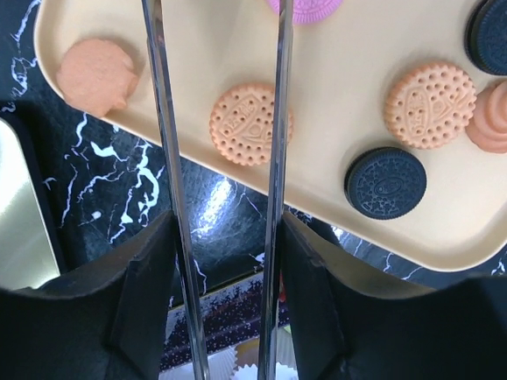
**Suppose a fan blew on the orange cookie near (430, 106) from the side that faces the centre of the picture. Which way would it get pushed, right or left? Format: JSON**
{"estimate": "right"}

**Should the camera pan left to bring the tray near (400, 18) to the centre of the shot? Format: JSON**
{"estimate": "no"}

